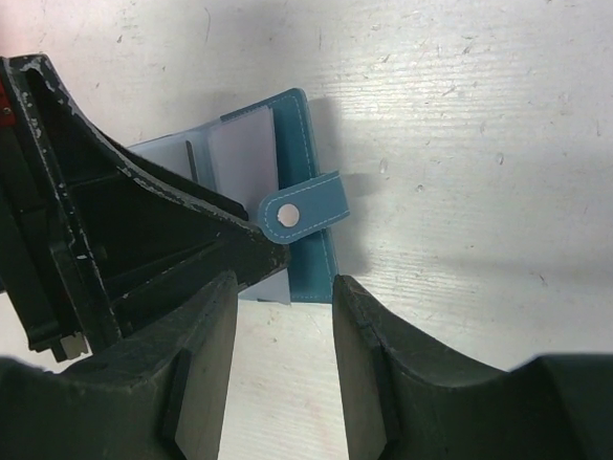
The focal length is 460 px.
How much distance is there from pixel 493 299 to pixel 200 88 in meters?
0.194

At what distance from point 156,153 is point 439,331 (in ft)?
0.606

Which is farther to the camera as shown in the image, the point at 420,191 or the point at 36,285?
the point at 420,191

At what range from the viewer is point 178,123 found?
0.271 meters

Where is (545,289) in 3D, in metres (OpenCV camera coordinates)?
(0.109, 0.027, 0.211)

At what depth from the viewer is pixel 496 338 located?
0.732ft

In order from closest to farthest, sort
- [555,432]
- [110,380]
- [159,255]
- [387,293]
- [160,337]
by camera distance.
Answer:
[555,432] < [110,380] < [160,337] < [159,255] < [387,293]

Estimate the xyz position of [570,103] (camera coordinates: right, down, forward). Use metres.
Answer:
(0.112, -0.054, 0.195)

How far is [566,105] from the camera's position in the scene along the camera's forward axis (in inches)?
7.68

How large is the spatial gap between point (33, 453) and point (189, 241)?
0.138 metres

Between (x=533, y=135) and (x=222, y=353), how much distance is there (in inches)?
6.51

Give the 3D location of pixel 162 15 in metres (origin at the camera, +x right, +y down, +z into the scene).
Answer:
(-0.084, -0.126, 0.262)

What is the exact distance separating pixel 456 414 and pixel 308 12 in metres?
0.224

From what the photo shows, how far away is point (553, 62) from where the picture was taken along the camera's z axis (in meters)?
0.194

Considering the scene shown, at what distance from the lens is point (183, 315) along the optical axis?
0.101m

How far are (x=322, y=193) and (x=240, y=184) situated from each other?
5.5 centimetres

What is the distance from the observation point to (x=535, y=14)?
0.635 feet

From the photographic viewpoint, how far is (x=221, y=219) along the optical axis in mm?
177

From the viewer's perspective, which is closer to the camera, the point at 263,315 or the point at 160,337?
the point at 160,337

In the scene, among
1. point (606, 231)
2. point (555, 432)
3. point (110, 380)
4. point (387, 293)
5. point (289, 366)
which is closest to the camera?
point (555, 432)

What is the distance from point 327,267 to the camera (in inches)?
8.44

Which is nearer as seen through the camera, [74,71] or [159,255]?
[159,255]

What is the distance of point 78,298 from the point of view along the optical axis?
0.467 ft
